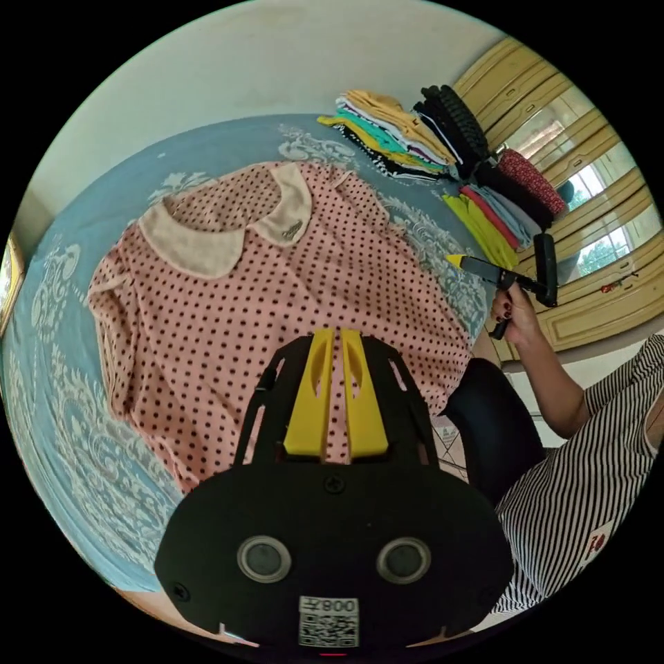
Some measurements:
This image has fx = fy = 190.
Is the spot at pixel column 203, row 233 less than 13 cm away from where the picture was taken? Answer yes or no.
No.
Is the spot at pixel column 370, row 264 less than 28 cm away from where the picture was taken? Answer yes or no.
No.
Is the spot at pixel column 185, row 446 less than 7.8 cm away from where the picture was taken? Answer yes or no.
No.
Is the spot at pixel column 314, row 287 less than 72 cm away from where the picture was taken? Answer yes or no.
Yes.
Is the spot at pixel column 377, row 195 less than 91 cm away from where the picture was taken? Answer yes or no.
Yes.
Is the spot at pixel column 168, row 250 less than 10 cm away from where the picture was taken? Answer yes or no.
No.
